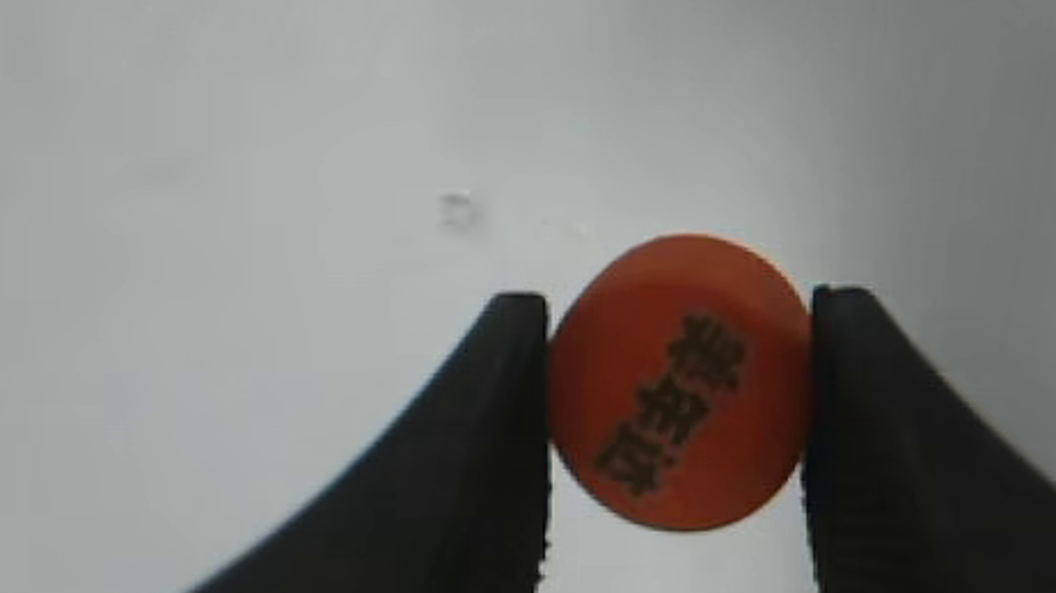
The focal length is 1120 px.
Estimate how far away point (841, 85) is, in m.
0.226
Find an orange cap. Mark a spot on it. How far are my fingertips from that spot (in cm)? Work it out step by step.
Where the fingertips would meet: pixel (684, 381), depth ≈ 12.1 cm
Orange cap: pixel (679, 413), depth ≈ 11.4 cm
Ahead = object depth − fingertip depth = 11.4 − 12.1 = -0.7 cm
Right of the fingertips ≈ 0.0 cm
Down from the fingertips ≈ 0.2 cm
Distance = √(ahead² + right² + down²) = √((-0.7)² + 0.0² + 0.2²) = 0.7 cm
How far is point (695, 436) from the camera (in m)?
0.114
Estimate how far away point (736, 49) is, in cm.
22.7
